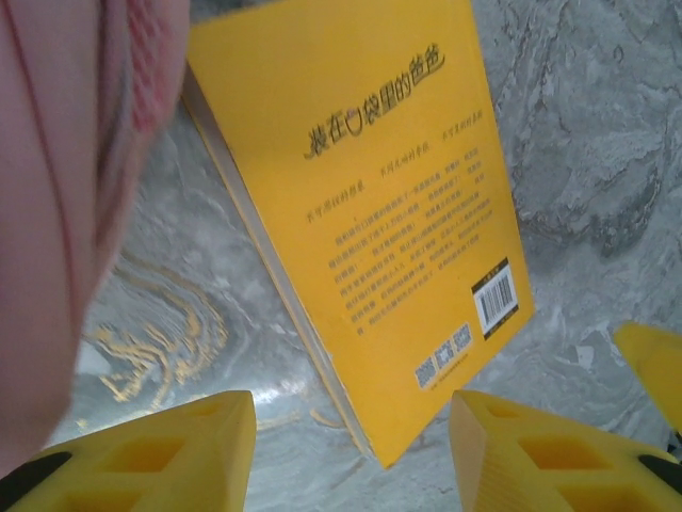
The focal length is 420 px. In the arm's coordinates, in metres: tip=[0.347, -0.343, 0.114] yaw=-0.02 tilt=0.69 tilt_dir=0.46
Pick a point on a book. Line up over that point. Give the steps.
Book: at (373, 213)
Spot straight below the gripper: (208, 312)
Gap right in the picture ≈ 0.063 m
Gap up in the picture ≈ 0.038 m
Picture right, in the arm's axes = (cos(yaw), sin(yaw)) = (cos(-0.02), sin(-0.02)) = (1.000, -0.020)
Picture up, in the arm's axes = (-sin(yaw), cos(yaw)) = (0.020, 1.000)
Move = gap right × picture right + gap up × picture up = 0.063 × (1.000, -0.020) + 0.038 × (0.020, 1.000) = (0.064, 0.037) m
Goal = tip + move = (0.347, -0.343) + (0.064, 0.037) = (0.411, -0.306) m
Length of the move = √(0.064² + 0.037²) = 0.074 m
Lined up already (within 0.02 m)? 0.074 ≥ 0.02, so no
